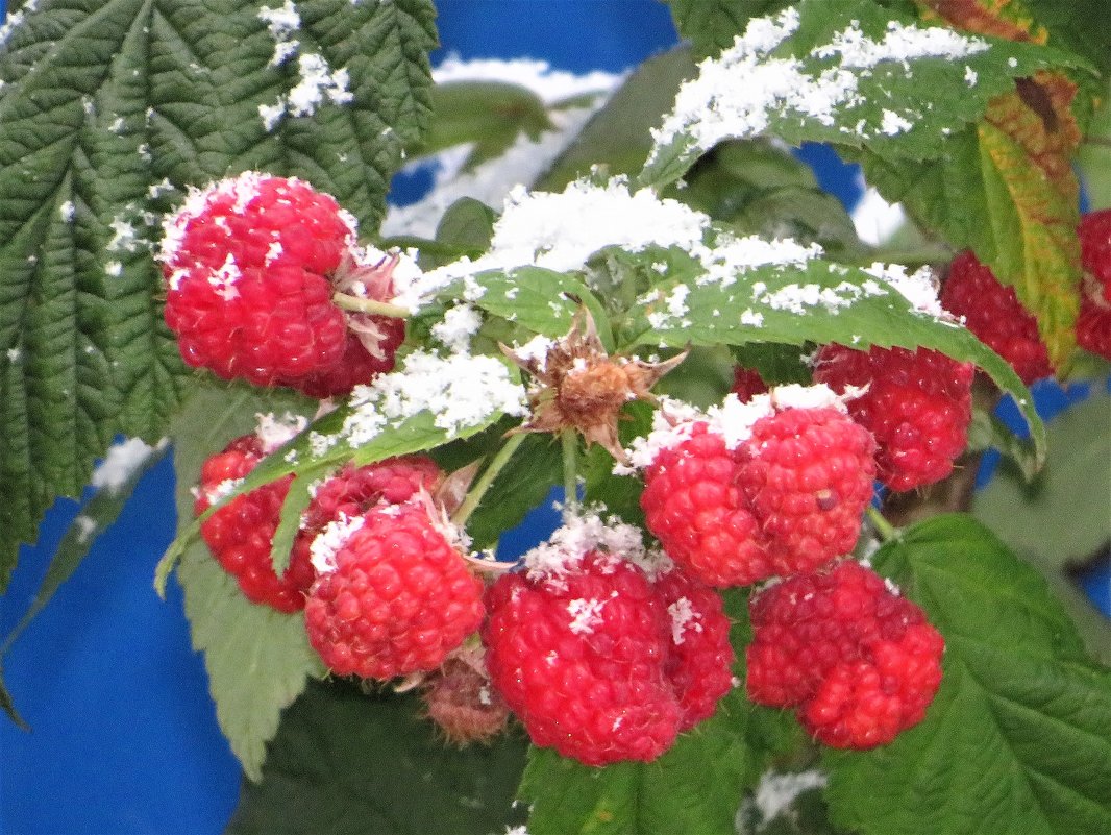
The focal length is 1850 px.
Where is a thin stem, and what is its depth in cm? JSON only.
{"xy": [487, 480], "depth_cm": 18.2}
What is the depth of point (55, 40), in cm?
22.3
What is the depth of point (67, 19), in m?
0.224
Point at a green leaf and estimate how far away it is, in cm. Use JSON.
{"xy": [807, 315], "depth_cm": 17.8}
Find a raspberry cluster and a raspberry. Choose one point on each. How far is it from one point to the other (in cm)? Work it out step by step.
Raspberry cluster: at (607, 653), depth ≈ 17.9 cm
Raspberry: at (271, 287), depth ≈ 17.6 cm
Offset across the image ≈ 4.7 cm
Depth offset = 17.9 - 17.6 = 0.3 cm
Straight-line distance = √(offset across the image² + depth offset²) = √(4.7² + 0.3²) = 4.7 cm
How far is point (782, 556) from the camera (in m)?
0.174
